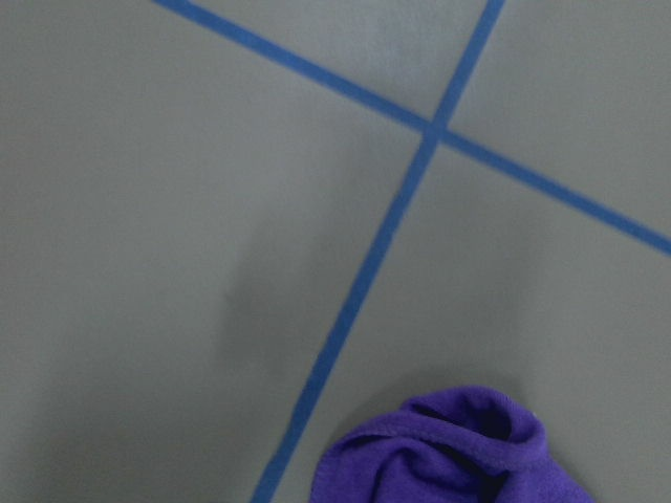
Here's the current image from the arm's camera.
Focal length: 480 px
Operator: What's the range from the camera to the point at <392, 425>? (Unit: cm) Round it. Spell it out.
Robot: twenty-four centimetres
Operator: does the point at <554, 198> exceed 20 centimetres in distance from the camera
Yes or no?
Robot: yes
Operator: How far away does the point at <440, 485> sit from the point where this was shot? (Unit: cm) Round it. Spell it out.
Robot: twenty-four centimetres
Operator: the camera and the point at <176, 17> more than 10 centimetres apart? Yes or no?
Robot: yes
